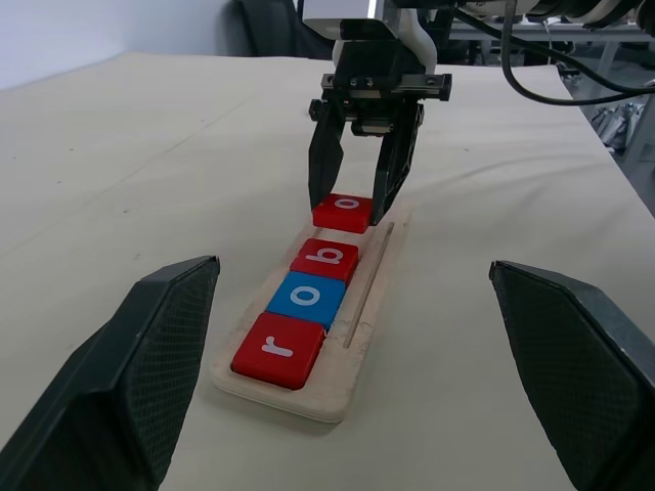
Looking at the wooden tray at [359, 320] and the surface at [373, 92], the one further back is the surface at [373, 92].
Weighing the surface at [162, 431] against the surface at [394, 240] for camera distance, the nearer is the surface at [162, 431].
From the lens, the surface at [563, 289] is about 7.4 cm away.
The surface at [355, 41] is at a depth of 22.1 cm.
